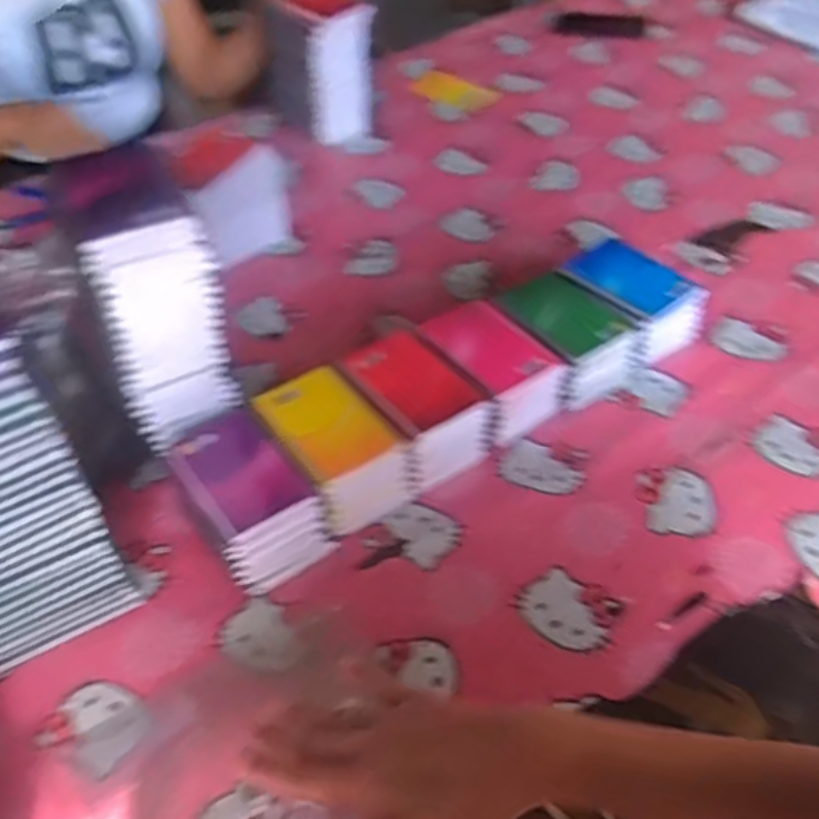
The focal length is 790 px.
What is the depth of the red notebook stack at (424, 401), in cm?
78.9
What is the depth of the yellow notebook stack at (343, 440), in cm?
75.5
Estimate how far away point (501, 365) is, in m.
0.780
